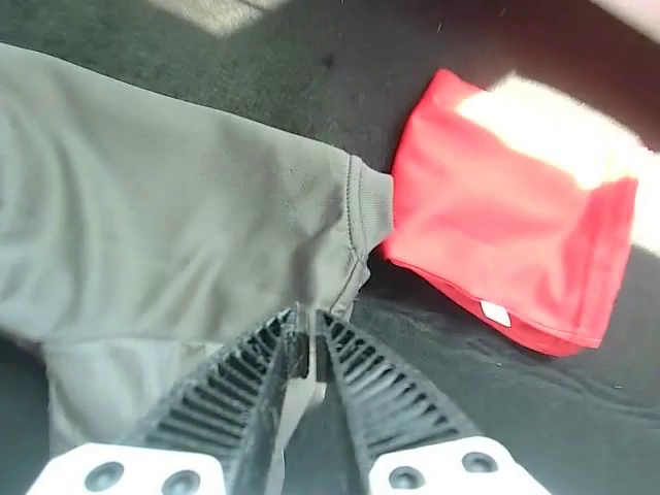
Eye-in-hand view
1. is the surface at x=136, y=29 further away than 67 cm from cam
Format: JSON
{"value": false}
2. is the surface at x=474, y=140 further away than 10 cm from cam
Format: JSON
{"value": true}
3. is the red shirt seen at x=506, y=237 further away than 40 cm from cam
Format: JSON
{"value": false}
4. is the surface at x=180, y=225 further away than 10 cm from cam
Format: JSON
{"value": true}
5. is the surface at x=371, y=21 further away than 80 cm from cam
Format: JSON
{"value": false}
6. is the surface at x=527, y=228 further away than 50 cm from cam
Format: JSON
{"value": false}
